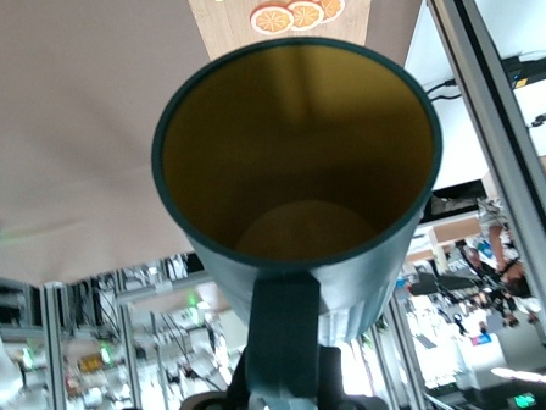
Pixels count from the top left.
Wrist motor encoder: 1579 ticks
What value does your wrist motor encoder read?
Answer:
1579 ticks
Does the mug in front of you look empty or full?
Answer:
The mug looks empty.
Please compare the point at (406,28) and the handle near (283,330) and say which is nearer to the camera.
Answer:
handle near (283,330)
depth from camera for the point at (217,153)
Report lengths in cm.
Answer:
17.4
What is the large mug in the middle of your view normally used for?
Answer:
It is normally used for drinking beverages such as coffee or tea.
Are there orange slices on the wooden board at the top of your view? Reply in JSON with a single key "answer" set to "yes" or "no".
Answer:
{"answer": "yes"}
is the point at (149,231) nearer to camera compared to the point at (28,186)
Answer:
Nope.
